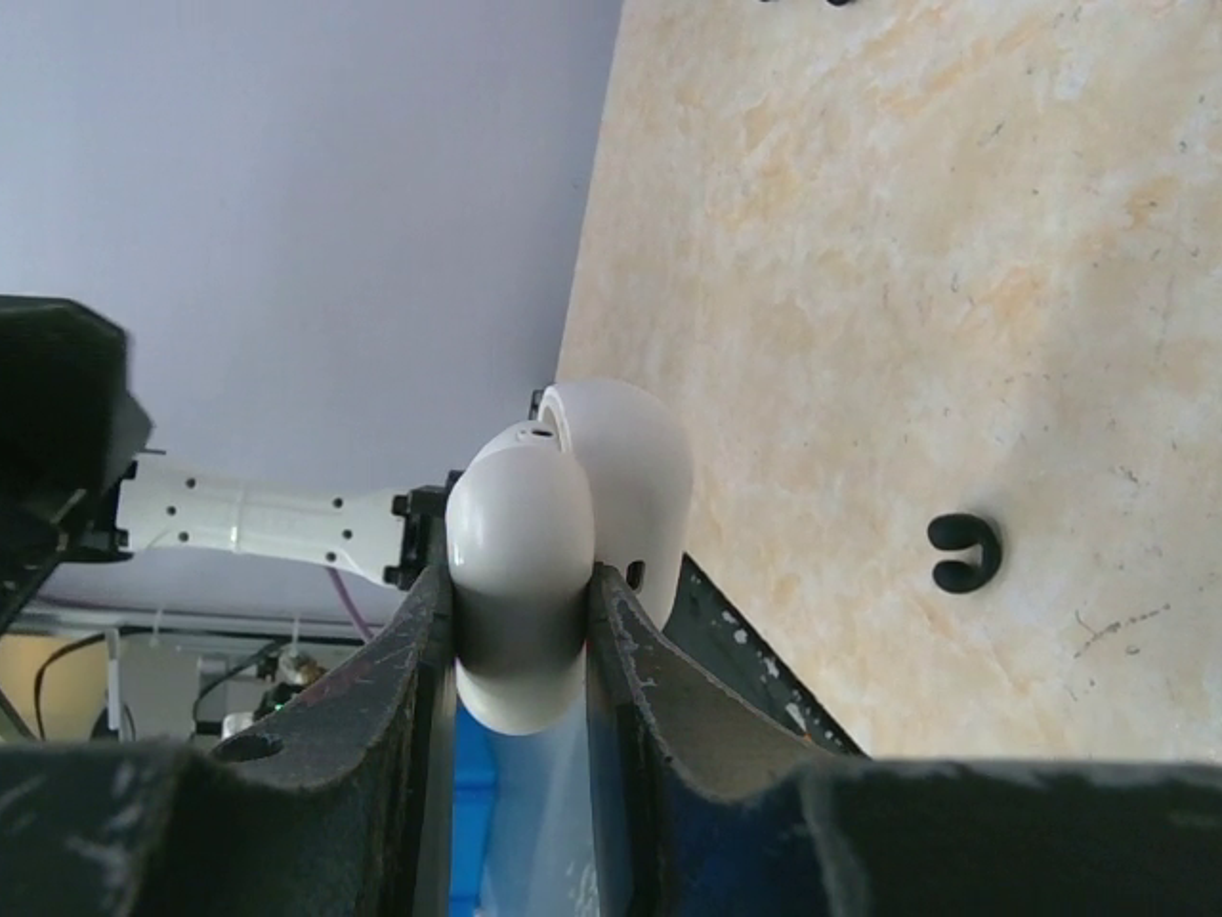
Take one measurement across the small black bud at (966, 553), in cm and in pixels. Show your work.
Physical span ≈ 2.6 cm
Endpoints: (962, 514), (971, 591)
Apparent span = sqrt((971 - 962)^2 + (591 - 514)^2) = 78 px
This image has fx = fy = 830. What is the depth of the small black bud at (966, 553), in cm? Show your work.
Depth = focal length * physical span / apparent span = 830 * 2.6 / 78 = 27.7 cm
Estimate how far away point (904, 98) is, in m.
0.334
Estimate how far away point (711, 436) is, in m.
0.475
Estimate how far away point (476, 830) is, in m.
0.851
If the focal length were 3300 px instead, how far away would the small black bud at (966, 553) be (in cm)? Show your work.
Depth = focal length * physical span / apparent span = 3300 * 2.6 / 78 = 110.0 cm
